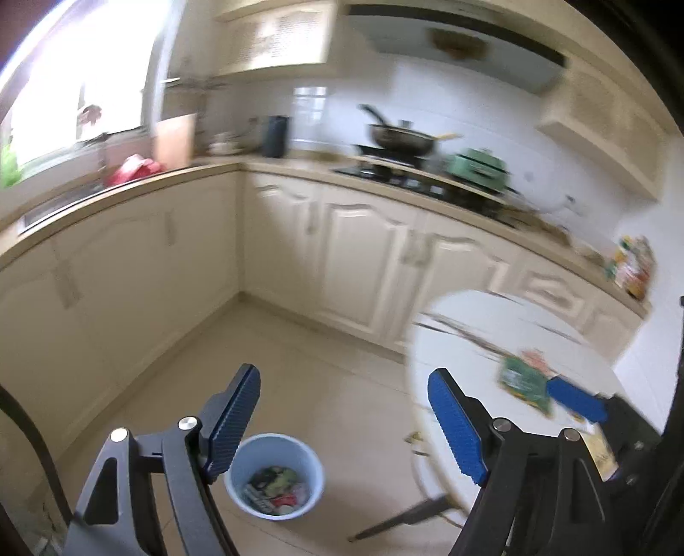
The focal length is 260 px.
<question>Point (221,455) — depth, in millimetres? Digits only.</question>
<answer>71</answer>
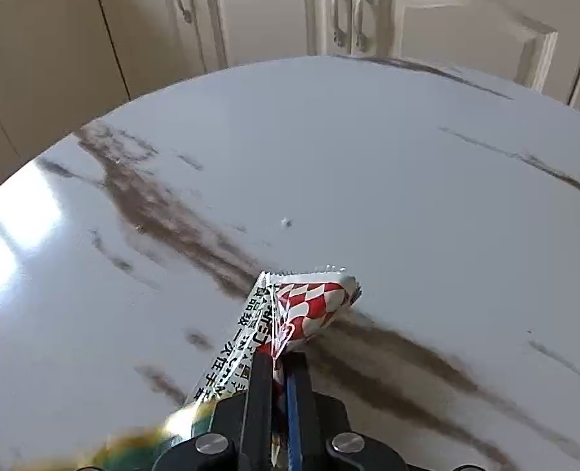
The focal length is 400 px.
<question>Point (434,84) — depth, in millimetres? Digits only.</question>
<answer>247</answer>
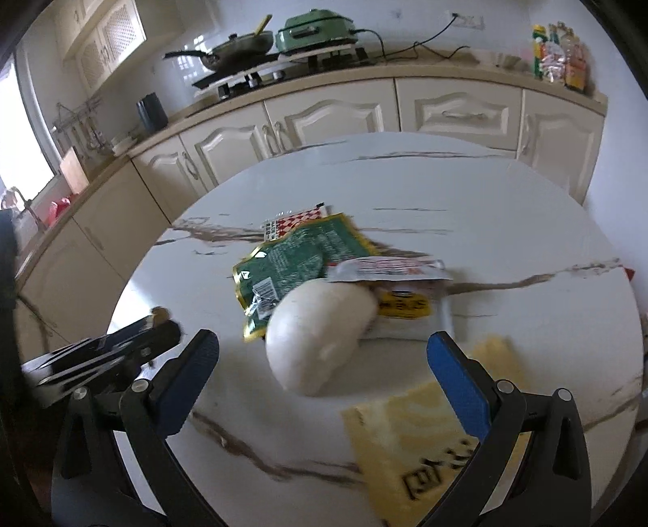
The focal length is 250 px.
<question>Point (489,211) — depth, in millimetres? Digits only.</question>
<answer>194</answer>
